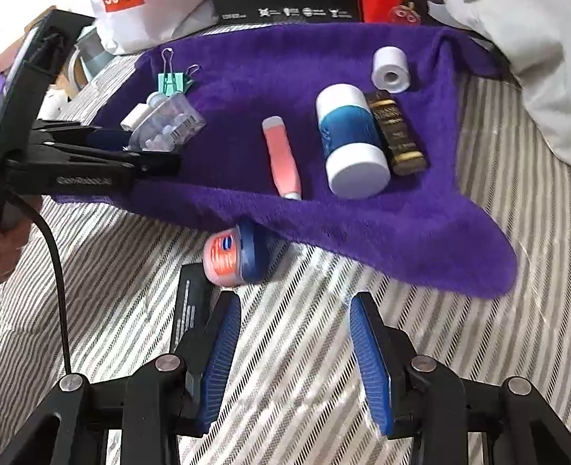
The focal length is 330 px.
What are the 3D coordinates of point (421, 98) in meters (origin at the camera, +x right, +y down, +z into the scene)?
(0.107, -0.105, 0.229)

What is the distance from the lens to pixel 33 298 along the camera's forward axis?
9.30 inches

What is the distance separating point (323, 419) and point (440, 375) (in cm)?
9.7

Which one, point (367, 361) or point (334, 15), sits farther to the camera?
point (334, 15)

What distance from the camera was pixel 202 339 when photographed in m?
0.090

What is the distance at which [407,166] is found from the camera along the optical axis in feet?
0.640

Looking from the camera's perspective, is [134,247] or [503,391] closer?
[503,391]

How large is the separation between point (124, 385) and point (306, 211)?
0.119m

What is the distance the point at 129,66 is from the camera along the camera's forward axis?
1.401 ft

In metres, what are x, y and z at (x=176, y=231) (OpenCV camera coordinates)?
(-0.079, 0.000, 0.230)

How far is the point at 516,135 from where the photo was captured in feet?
0.649

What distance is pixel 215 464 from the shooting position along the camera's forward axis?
0.470 ft

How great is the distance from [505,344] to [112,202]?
0.295 m

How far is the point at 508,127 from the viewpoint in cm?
20.3

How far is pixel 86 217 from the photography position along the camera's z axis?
0.269 m

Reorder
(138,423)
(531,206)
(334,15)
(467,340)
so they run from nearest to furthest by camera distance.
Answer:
(138,423) < (467,340) < (531,206) < (334,15)

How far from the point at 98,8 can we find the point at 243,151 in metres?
0.412

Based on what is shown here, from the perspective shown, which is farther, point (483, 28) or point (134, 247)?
point (134, 247)

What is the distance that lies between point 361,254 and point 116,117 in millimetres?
291

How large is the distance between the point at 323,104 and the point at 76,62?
0.563 meters

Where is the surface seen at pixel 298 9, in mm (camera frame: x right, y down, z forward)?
(14, -266, 330)

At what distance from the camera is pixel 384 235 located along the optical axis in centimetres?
15.3

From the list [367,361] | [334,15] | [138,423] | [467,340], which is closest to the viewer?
[138,423]
